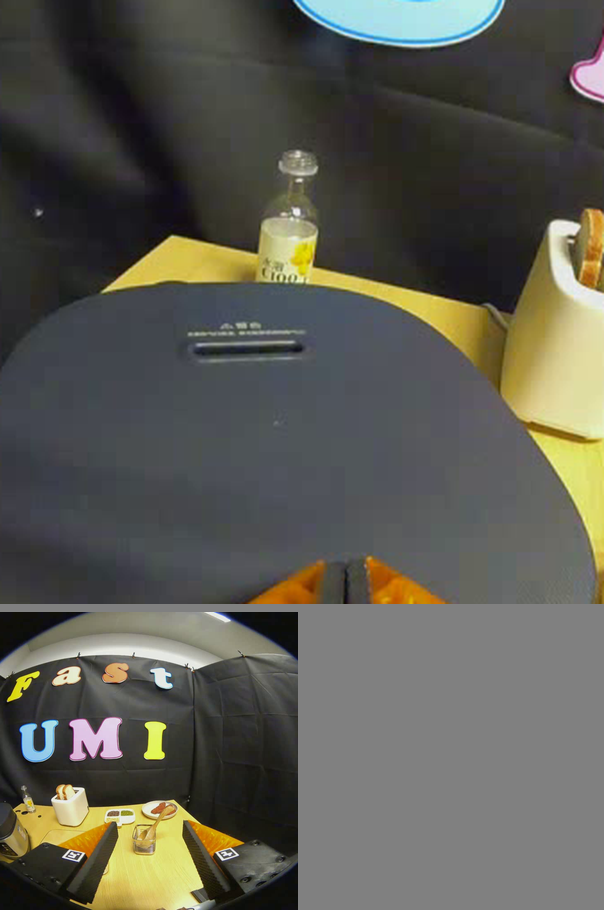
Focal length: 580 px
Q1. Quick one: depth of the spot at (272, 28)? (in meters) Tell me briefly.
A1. The scene depth at the spot at (272, 28) is 0.636 m.

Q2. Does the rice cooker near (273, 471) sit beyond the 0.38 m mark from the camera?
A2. no

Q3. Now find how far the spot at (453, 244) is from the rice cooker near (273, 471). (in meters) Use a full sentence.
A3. The straight-line distance between the rice cooker near (273, 471) and the spot at (453, 244) is 0.605 m.

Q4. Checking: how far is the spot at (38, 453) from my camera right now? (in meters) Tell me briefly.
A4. The scene depth at the spot at (38, 453) is 0.177 m.

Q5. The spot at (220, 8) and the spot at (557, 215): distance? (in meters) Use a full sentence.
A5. The actual distance between the spot at (220, 8) and the spot at (557, 215) is close to 0.530 m.

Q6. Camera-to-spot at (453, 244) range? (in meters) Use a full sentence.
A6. The camera is separated from the spot at (453, 244) by 0.728 m.

